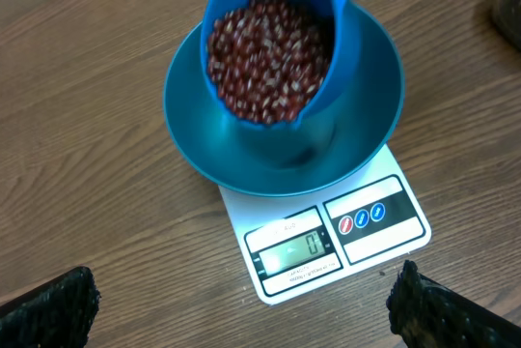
**Question:** Which way and how far, horizontally and vertically, to line the fingers up with the blue scoop at pixel x=346, y=51 in metres? Use signs: + is left and up.
**Answer:** [-0.050, +0.058]

**Question:** Teleop check — nudging the hand 0.098 m forward, would it still be short of the white scale at pixel x=316, y=236?
**Answer:** yes

**Question:** To get my fingers lined up with the blue bowl at pixel x=286, y=162, which way and how far do I move sideways in metres? Use signs: + is left.
**Answer:** -0.032

**Question:** Side offset from my fingertips to the white scale at pixel x=316, y=236 in metres? Count left as positive.
**Answer:** -0.057

